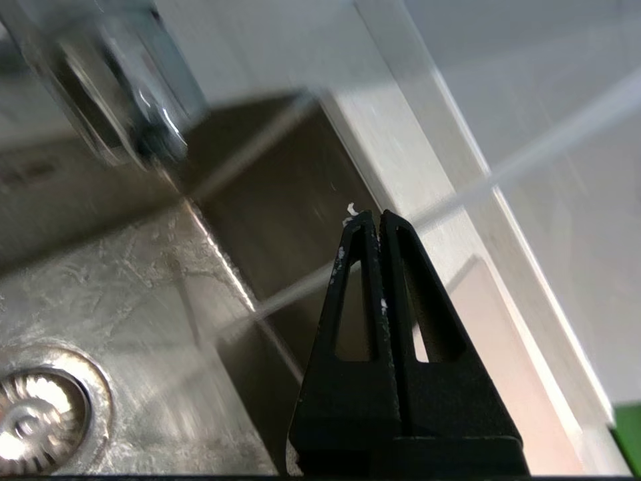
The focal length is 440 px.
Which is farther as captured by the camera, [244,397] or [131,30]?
[244,397]

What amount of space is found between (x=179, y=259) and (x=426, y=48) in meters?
0.359

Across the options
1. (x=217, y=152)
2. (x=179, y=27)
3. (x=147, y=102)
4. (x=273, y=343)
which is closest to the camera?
(x=147, y=102)

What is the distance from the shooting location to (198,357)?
447mm

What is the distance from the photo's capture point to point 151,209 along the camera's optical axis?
441 millimetres

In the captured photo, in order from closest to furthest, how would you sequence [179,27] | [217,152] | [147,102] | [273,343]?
[147,102] < [179,27] < [217,152] < [273,343]

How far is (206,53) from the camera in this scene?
0.329 metres

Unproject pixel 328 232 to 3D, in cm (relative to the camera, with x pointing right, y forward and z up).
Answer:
(0.8, 43.0, 0.7)

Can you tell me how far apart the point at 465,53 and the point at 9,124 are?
1.423 ft

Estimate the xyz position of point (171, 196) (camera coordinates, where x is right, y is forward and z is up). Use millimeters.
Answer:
(-149, 449, 44)

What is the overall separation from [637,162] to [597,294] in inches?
6.32

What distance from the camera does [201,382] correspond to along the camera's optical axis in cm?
44.0

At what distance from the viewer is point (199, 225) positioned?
1.620 feet

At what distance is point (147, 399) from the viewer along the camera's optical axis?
0.399 m

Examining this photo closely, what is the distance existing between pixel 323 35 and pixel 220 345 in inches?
14.13

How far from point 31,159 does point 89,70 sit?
92 mm

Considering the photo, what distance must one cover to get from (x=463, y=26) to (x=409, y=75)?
7.5 cm

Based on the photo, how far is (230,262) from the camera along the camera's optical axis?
50.2 cm

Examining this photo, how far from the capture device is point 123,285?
42.5 centimetres

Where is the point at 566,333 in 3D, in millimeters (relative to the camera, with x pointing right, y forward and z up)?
(313, 540, -118)

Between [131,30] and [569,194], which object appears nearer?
[131,30]

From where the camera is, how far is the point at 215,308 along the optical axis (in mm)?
480

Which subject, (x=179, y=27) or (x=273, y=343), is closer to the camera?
(x=179, y=27)
